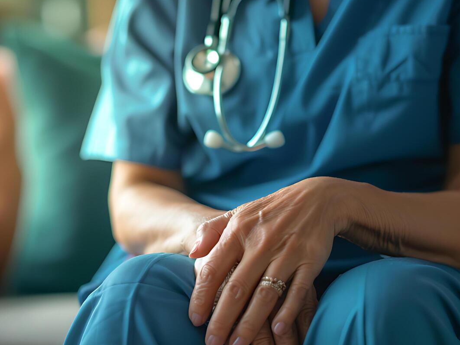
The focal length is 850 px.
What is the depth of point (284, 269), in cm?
73.3
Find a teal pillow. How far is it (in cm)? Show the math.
Location: (57, 165)
Opposite edges: (47, 33), (63, 291)
Size in pixels = sqrt((63 - 47)**2 + (291 - 33)**2) = 258 px
Real size ~ 37.4 cm
Distance from the camera = focal length * real size / size in pixels = 850 * 37.4 / 258 = 123.2 cm
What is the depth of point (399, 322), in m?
0.673
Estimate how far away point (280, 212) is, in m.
0.760
